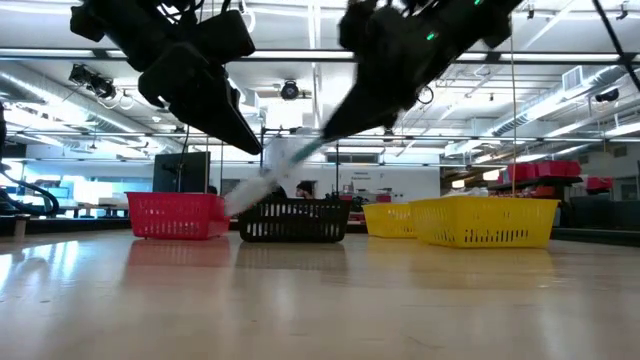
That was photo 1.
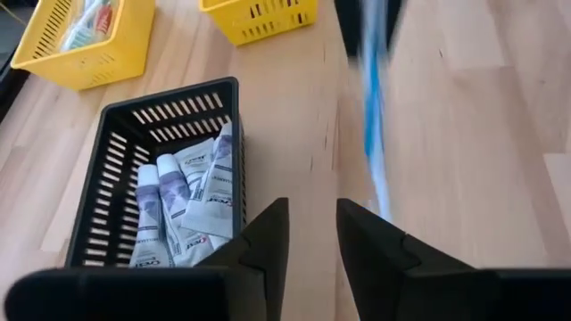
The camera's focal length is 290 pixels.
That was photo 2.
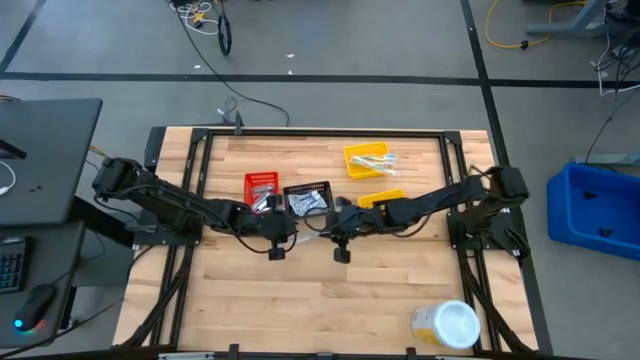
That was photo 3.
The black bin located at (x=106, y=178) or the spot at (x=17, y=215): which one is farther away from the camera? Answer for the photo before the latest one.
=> the spot at (x=17, y=215)
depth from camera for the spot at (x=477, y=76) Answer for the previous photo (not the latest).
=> 23.2 centimeters
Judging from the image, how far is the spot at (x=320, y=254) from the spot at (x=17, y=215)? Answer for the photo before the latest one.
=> 28.3 centimeters
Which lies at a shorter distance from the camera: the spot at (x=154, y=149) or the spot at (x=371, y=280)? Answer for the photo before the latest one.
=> the spot at (x=371, y=280)
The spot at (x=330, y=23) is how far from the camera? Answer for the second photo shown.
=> 29.2 centimeters
